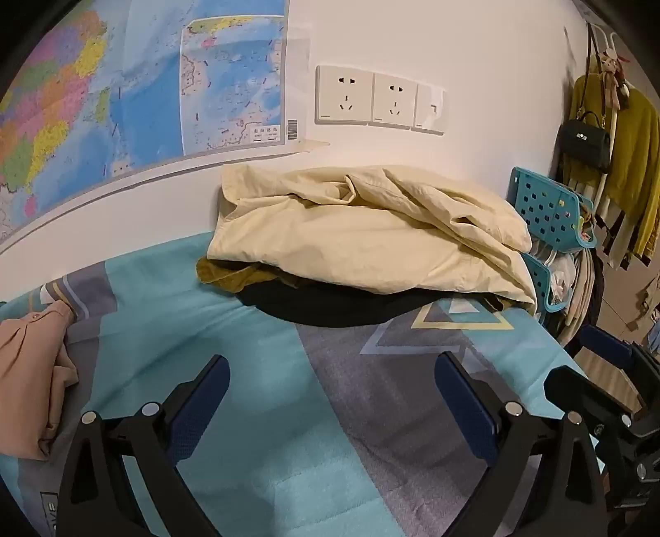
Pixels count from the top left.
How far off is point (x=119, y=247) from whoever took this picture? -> 30.5 cm
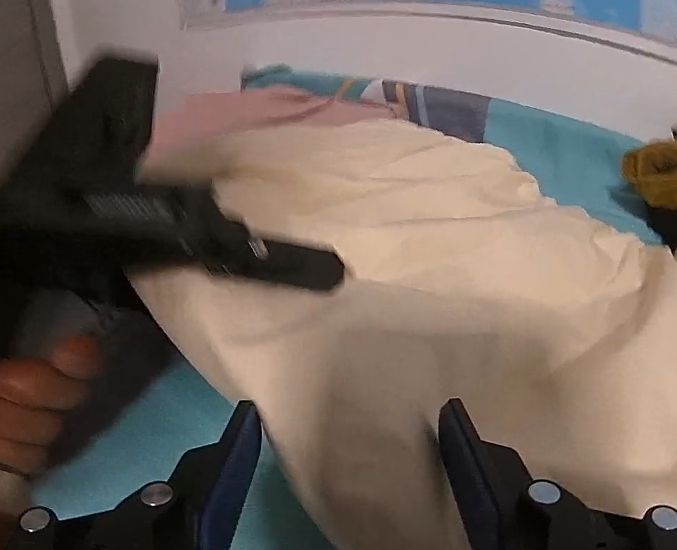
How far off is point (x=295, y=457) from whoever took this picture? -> 11.5 cm
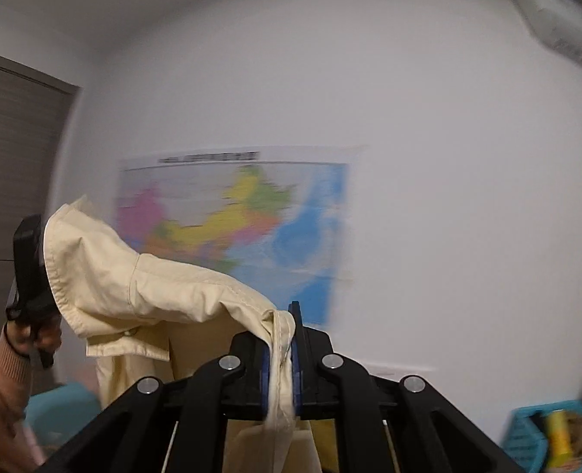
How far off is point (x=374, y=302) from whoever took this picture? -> 58.4 cm
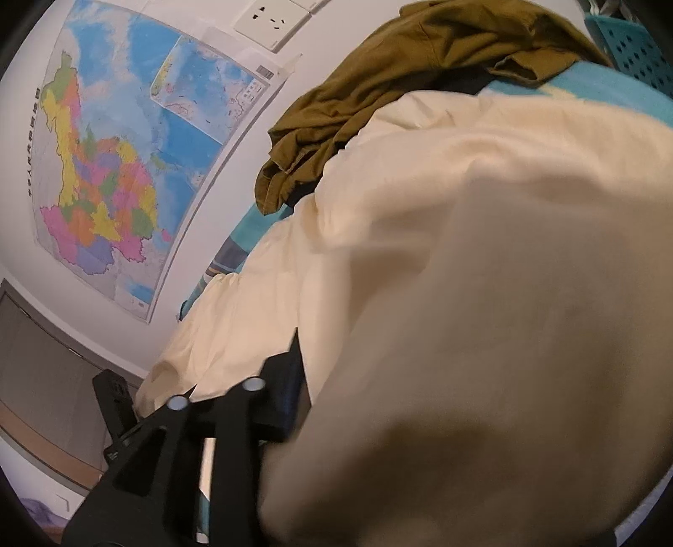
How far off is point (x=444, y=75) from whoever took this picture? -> 16.6 cm
